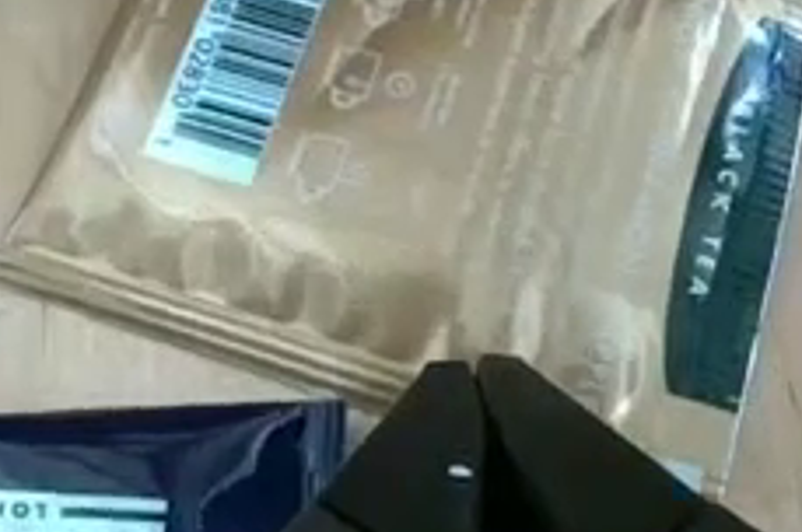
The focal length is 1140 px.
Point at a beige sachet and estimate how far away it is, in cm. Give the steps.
Location: (429, 148)
Opposite edges: (109, 40), (780, 228)
Apparent span = √((780 − 109)² + (228 − 40)²) = 697 px
Physical span ≈ 7.2 cm
Depth = focal length × physical span ÷ apparent span = 1140 × 7.2 ÷ 697 = 11.8 cm
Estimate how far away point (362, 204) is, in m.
0.113
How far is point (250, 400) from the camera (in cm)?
10.7
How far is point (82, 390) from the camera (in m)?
0.108
